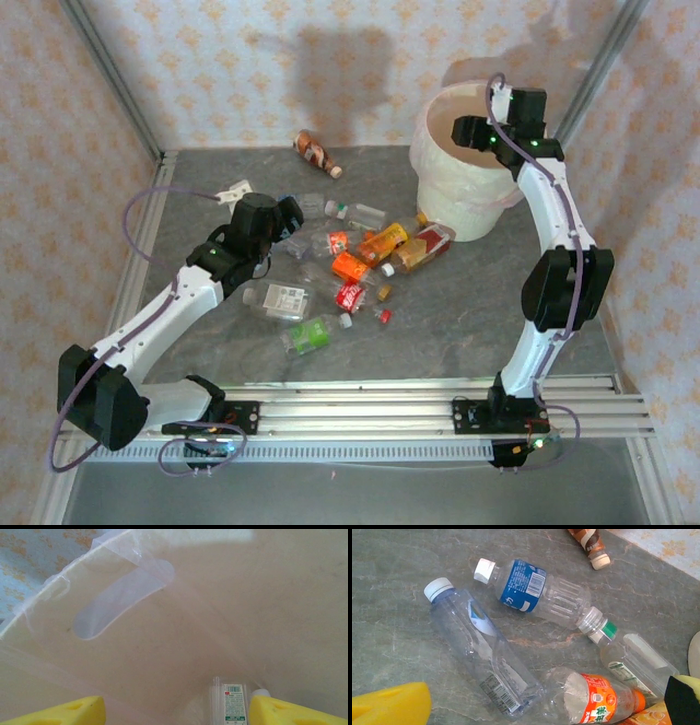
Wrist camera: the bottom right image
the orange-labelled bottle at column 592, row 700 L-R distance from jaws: 0.05 metres to the right
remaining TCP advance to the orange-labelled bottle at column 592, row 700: 0.13 metres
